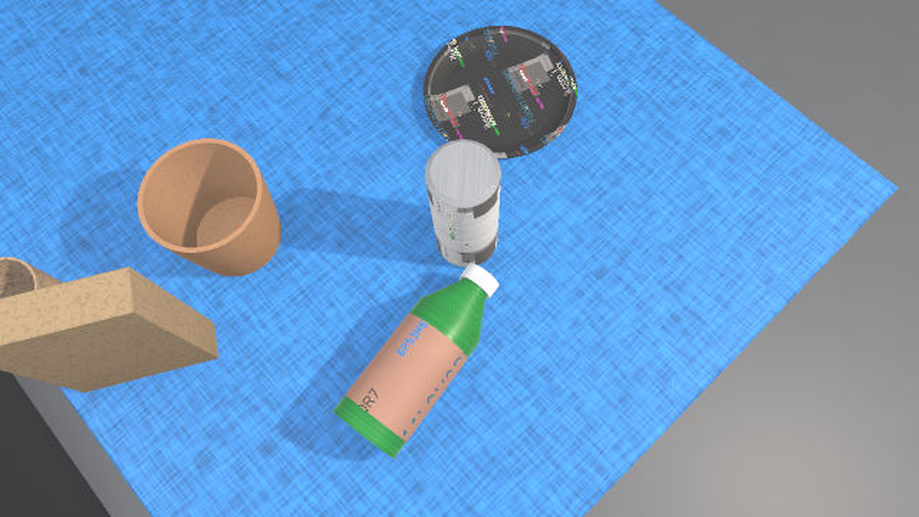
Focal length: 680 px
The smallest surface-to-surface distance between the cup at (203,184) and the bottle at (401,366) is 131 mm.
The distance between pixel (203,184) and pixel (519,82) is 302 mm.
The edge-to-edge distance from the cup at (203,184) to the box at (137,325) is 32 mm.
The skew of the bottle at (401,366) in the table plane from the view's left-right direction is 54 deg.
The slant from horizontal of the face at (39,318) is 0 deg.
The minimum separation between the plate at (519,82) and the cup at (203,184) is 159 mm.
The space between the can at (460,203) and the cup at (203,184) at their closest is 129 mm.
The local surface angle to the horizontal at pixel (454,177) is 0 deg.
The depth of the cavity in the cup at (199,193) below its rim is 83 mm.
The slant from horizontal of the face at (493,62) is 0 deg.
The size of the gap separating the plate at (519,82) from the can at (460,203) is 51 mm.
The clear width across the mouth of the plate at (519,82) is 134 mm.
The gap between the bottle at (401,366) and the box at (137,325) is 116 mm.
